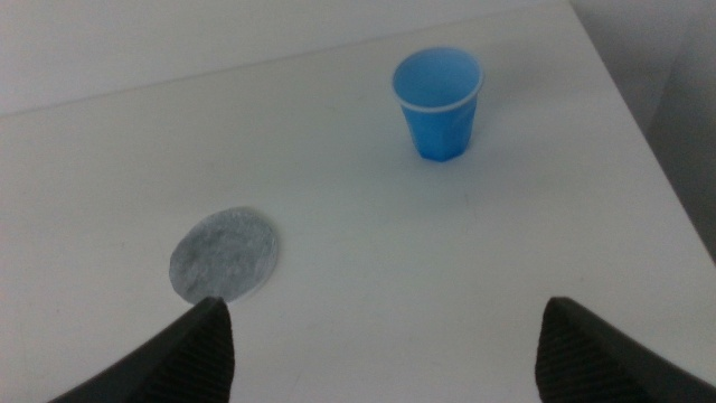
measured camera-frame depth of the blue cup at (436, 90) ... 0.41 m.
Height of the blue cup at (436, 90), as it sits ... 0.08 m.
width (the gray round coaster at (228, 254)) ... 0.09 m.
